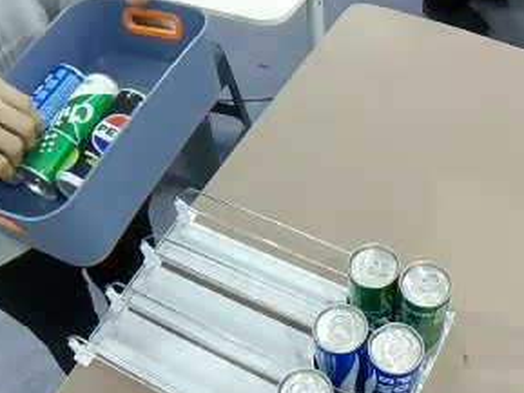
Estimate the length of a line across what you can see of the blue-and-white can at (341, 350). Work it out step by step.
Actual size: about 4.5 cm
Edges: (316, 350), (365, 350)
Size in pixels = 365 - 316 = 49 px
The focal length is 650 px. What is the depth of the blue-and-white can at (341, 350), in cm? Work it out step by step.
Depth = focal length * actual size / size in pixels = 650 * 4.5 / 49 = 59.7 cm
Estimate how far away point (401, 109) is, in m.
0.947
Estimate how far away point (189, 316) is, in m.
0.765
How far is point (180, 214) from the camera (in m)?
0.837
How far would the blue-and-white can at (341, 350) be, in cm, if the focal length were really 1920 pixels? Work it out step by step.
Depth = focal length * actual size / size in pixels = 1920 * 4.5 / 49 = 176.3 cm
